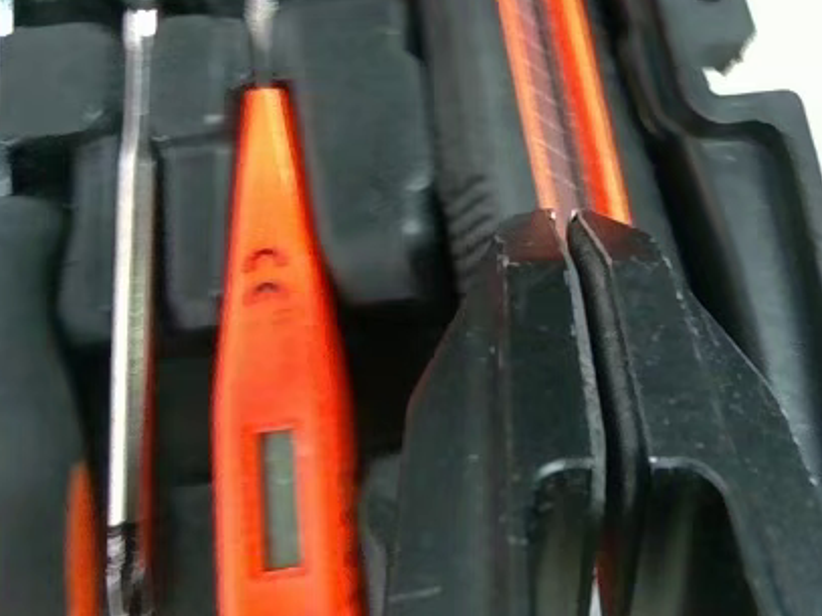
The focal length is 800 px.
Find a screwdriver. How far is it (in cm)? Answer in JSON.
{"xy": [281, 398], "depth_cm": 10.7}
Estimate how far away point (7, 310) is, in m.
0.110
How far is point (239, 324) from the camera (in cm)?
11.1
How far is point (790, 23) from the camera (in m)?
0.153
